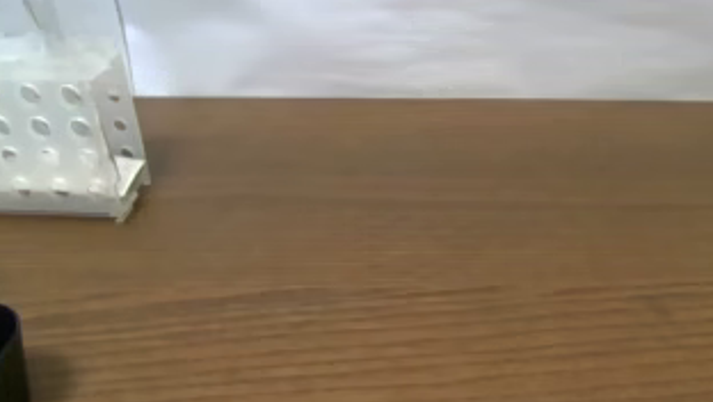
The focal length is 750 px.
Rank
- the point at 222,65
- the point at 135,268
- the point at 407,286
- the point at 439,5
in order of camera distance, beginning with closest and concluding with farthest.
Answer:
the point at 407,286, the point at 135,268, the point at 439,5, the point at 222,65

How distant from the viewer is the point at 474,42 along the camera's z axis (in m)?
0.599

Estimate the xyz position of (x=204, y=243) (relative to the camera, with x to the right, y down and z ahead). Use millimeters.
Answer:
(-85, 25, 451)

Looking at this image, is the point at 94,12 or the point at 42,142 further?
the point at 94,12

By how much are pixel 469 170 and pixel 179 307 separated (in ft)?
0.720

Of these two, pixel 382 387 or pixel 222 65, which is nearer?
pixel 382 387

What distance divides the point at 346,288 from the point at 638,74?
346 millimetres

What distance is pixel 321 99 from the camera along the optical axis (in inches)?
24.74

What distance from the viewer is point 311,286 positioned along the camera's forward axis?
16.18 inches

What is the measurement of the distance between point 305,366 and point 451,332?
0.243ft

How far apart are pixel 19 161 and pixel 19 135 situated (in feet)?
0.054

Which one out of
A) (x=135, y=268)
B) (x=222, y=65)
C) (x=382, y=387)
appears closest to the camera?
(x=382, y=387)

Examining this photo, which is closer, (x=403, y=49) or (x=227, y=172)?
(x=227, y=172)

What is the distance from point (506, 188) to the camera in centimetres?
49.4

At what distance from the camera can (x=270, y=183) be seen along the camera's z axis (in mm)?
511

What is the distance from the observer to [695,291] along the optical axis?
0.389 metres

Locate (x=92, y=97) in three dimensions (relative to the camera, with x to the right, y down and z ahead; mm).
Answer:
(-140, -55, 438)

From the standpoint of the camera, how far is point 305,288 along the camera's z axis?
0.409 m

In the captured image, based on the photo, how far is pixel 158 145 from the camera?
56.5cm

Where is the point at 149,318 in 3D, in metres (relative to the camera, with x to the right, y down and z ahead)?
(-0.102, 0.060, 0.393)

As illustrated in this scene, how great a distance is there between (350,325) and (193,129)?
0.263 metres

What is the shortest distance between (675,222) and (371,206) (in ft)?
0.636

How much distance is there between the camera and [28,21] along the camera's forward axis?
61.8 centimetres
